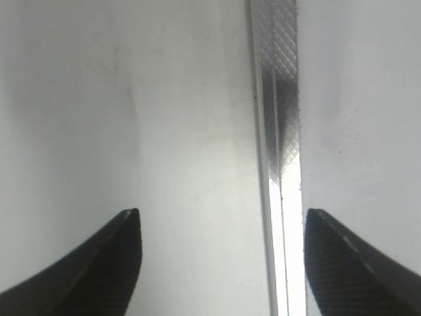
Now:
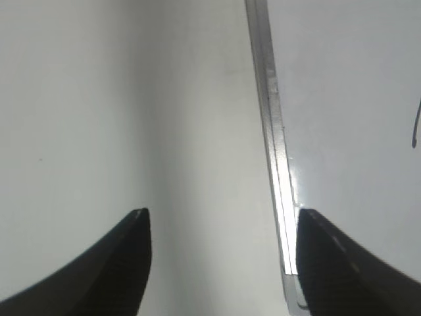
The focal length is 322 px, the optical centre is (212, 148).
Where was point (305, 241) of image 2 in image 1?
on the gripper
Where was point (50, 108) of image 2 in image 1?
out of view
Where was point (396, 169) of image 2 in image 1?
out of view
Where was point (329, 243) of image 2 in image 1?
on the gripper
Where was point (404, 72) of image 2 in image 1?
out of view
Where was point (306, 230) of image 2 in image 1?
on the gripper
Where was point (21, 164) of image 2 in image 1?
out of view
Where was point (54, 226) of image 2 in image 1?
out of view
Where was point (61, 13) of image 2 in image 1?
out of view
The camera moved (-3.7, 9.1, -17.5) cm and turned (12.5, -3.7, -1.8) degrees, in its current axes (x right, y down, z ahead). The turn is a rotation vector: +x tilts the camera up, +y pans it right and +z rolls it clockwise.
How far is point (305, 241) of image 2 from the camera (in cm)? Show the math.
In image 1: it moves with the camera, so can't triangulate
Estimated depth ≈ 10.5 cm
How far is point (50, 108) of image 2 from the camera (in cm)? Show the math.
In image 1: out of view, so can't triangulate
Estimated depth ≈ 33.9 cm
